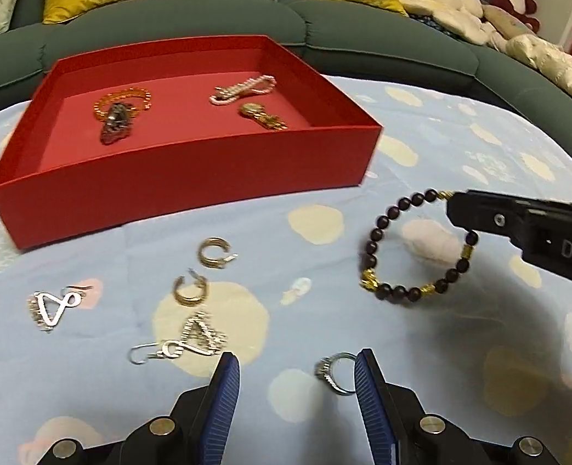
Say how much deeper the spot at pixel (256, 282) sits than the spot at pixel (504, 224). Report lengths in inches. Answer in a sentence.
Depth difference is 1.7 inches.
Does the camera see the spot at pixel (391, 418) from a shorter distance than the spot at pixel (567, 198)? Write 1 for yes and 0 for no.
1
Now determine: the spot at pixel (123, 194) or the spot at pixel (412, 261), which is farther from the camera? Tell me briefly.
Looks like the spot at pixel (412, 261).
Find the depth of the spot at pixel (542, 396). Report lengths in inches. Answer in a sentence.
The camera is 5.4 inches from the spot at pixel (542, 396).
